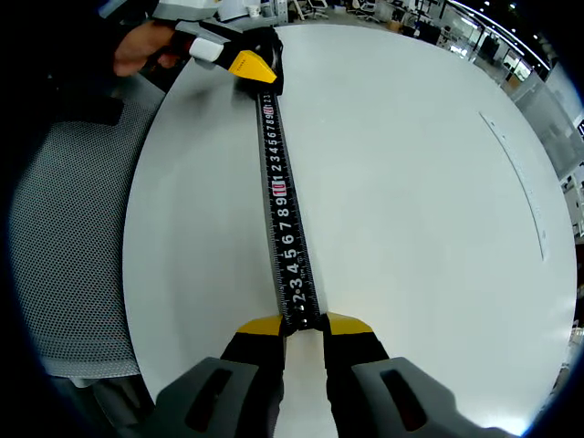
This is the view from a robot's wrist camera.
Query: Need depth of the spot at x=178, y=303 from the camera. [millimeters] Leave out the unit.
Result: 130
Query: I want to know how far the spot at x=359, y=321 is from the camera. [millimeters] Leave out the unit.
Result: 90
Query: Looking at this photo, what's the depth of the spot at x=422, y=349? [millimeters] Leave out the unit.
Result: 111
Query: distance from camera to the spot at x=236, y=238? [millimeters] Leave out the unit.
Result: 145
Query: Distance from the spot at x=178, y=303 to the spot at x=422, y=349? [millimeters] Leave out the unit.
Result: 207
